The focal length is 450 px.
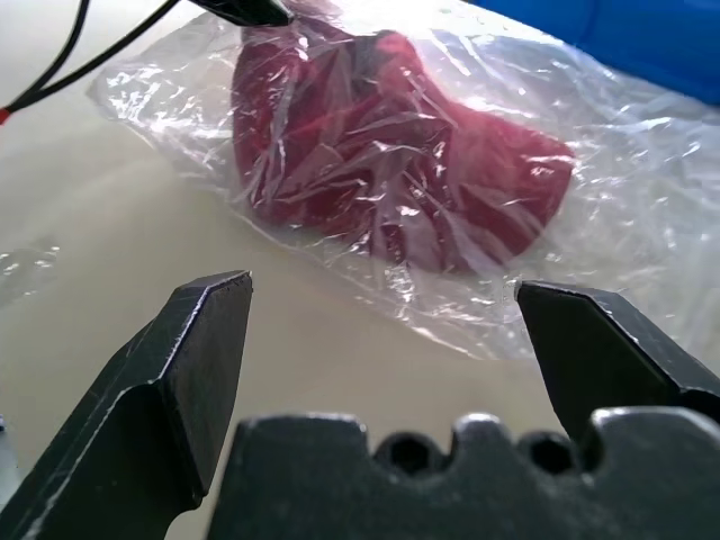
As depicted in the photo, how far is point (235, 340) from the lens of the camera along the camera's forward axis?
0.087 meters

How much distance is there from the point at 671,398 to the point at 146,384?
0.070 meters

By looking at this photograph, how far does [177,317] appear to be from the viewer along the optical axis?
0.070 m

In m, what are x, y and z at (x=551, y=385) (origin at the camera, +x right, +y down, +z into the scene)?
(0.039, 0.023, 0.088)

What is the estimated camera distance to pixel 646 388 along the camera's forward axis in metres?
0.063

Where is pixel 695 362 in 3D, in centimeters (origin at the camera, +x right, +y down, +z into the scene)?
(4.8, 1.3, 6.2)

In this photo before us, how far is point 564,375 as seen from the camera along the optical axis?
0.083 m

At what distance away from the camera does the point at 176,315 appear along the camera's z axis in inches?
2.77

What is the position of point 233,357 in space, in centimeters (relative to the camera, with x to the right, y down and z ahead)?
(-2.3, 1.7, 8.4)

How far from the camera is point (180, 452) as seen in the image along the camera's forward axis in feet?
0.203

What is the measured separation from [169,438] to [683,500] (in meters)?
0.061

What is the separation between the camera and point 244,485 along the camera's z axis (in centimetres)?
4.4

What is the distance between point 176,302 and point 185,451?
0.024 meters

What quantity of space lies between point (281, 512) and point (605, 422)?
0.039 meters

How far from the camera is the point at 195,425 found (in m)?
0.065

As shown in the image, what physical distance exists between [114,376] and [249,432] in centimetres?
2.3

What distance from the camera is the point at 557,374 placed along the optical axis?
0.085 metres

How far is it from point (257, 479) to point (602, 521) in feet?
0.113
